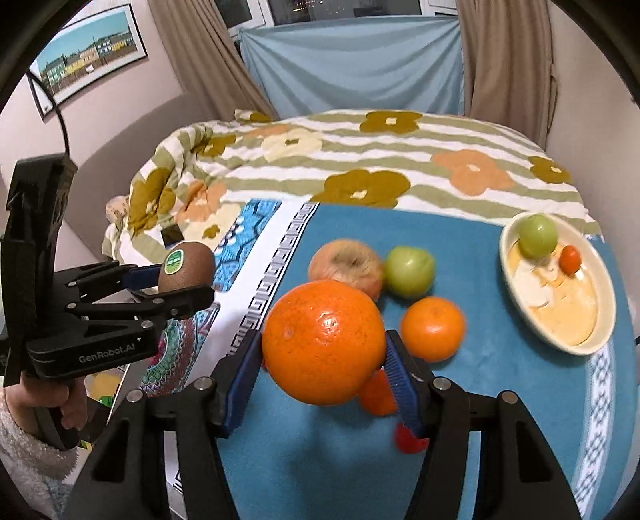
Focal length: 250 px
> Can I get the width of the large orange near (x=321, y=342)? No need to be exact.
Roughly 55 mm
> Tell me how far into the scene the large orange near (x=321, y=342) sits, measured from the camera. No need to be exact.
Roughly 95 mm
